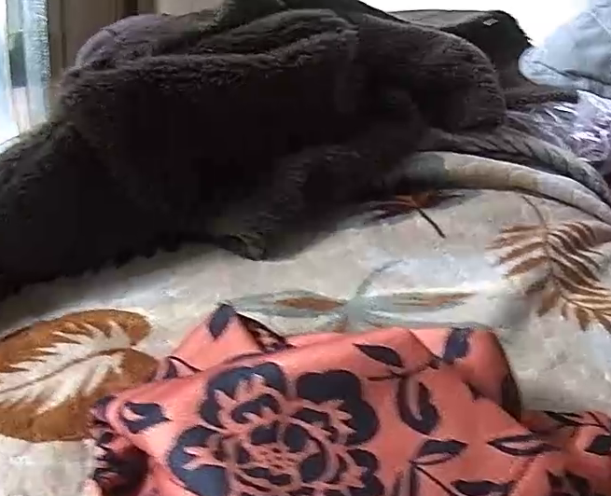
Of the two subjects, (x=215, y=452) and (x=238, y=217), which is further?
(x=238, y=217)

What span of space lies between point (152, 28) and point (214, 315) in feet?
1.09

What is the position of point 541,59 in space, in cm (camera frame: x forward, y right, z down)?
(47.5, 19.8, -18.5)

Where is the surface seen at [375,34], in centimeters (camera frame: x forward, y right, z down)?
(52.4, 5.5, -20.8)

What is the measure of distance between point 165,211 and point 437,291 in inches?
8.00

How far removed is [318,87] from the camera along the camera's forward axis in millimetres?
452

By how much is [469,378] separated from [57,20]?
37.18 inches

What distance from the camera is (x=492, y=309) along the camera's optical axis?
0.35 metres

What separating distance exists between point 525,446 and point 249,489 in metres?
0.11

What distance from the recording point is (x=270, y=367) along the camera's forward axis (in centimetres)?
21.5

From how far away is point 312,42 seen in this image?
44.3cm

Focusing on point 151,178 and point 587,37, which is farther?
point 587,37

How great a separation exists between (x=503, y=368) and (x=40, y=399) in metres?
0.24

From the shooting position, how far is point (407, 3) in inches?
34.22

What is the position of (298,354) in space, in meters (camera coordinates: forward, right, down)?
(0.219, -0.003, 0.041)

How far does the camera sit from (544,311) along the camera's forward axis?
364 mm

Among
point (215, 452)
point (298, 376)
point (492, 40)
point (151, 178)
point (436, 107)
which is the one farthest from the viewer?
point (492, 40)

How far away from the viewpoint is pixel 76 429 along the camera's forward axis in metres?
0.27

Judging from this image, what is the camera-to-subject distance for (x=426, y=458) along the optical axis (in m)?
0.19

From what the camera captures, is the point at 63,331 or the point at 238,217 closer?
the point at 63,331

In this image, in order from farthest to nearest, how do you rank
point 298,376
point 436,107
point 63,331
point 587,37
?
point 436,107 > point 587,37 > point 63,331 > point 298,376

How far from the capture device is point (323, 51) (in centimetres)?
44.5

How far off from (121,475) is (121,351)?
10.8 cm
